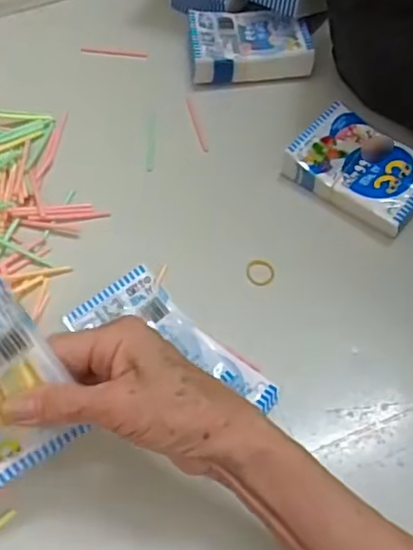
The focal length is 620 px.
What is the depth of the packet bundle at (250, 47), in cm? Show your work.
Opposite edges: (188, 49), (315, 50)
True span ≈ 11.4 cm
Apparent span = √((315 − 188)² + (50 − 49)²) = 127 px
Depth = focal length × true span / apparent span = 620 × 11.4 / 127 = 55.7 cm
